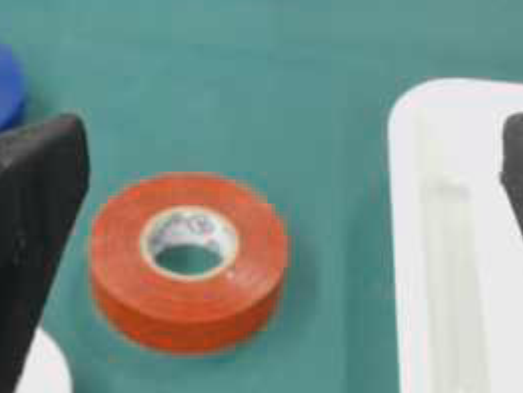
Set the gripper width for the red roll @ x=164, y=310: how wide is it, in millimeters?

The real width of the red roll @ x=164, y=310 is roughly 70 millimeters.

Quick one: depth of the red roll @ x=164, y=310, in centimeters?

The distance between the lens and the red roll @ x=164, y=310 is 44.6 centimeters.

